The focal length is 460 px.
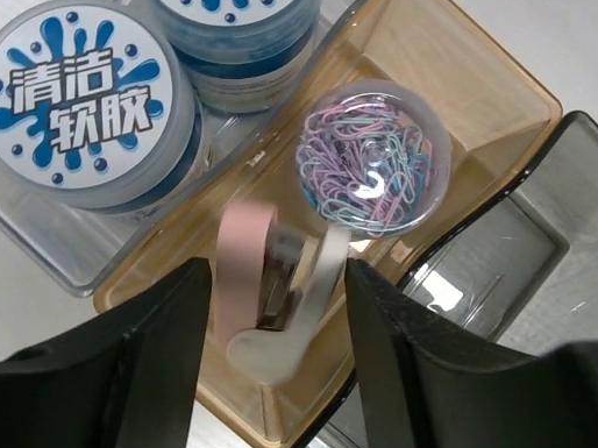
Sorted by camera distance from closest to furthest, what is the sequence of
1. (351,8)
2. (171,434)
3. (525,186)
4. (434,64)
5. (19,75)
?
(171,434) < (19,75) < (351,8) < (434,64) < (525,186)

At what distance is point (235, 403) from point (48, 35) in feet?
0.43

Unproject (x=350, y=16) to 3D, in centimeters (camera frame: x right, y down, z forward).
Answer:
(1.8, -7.2, 15.8)

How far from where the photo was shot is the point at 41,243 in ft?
0.67

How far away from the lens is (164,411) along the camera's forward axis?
0.326ft

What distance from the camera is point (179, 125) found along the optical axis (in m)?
0.14

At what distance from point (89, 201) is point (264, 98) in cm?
8.6

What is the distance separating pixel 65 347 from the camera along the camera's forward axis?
77 millimetres

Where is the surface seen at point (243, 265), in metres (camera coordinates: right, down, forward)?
(-0.018, 0.013, 0.144)

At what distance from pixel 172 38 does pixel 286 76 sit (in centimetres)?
4.9

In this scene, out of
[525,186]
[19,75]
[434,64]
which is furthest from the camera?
[525,186]

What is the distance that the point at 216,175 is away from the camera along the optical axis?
16.0 centimetres

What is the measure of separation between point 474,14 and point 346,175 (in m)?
0.13

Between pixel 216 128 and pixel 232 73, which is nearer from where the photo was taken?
pixel 232 73

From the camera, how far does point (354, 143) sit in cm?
17.2

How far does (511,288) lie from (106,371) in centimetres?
20.7

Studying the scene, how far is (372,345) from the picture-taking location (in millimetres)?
103

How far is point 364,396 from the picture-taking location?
11.6cm

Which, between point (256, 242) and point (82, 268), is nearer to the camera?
point (256, 242)

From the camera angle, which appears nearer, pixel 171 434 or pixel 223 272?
pixel 171 434

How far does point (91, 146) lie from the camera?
0.13 meters

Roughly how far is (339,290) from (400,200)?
0.06 metres

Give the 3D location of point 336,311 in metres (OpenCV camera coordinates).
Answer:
(0.017, 0.040, 0.212)
